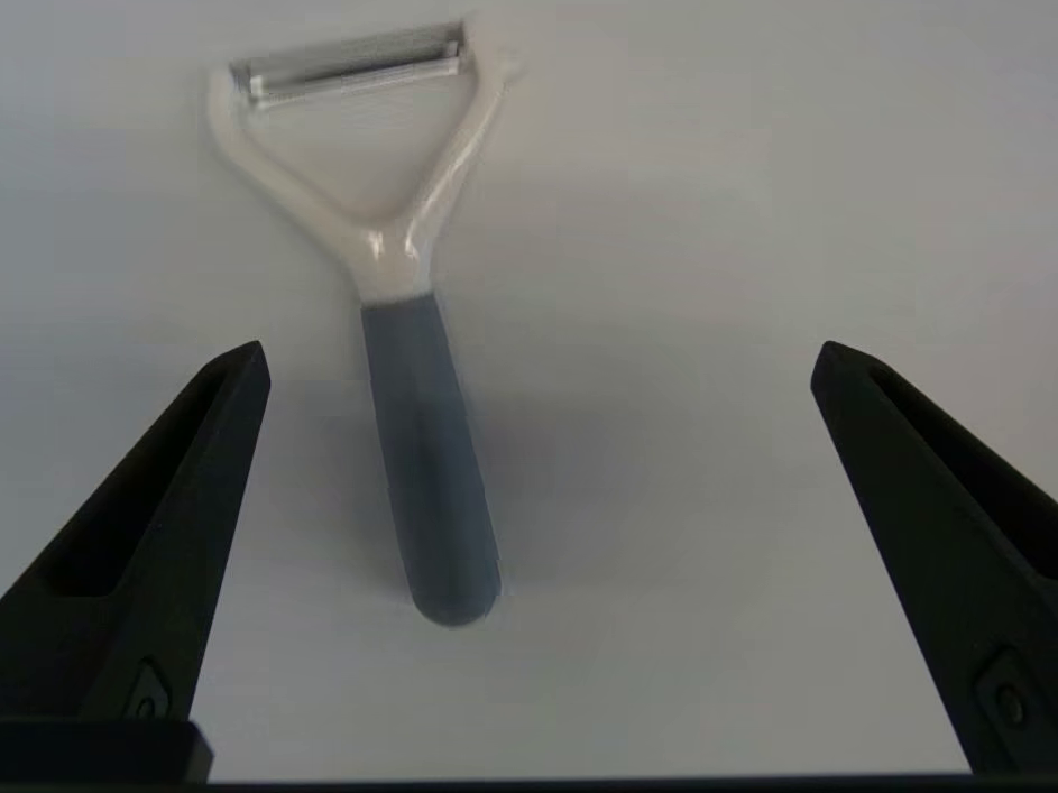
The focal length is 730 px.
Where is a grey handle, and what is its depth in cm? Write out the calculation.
Pixel: (432, 469)
Edges: (395, 302), (464, 624)
Span in the image = √((464 − 395)² + (624 − 302)²) = 329 px
Actual span ≈ 8.3 cm
Depth = focal length × actual span ÷ span in the image = 730 × 8.3 ÷ 329 = 18.4 cm
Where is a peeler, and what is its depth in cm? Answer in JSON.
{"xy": [382, 247], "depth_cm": 18.0}
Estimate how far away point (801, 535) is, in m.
0.205
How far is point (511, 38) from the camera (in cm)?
17.0
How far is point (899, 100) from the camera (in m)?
0.178
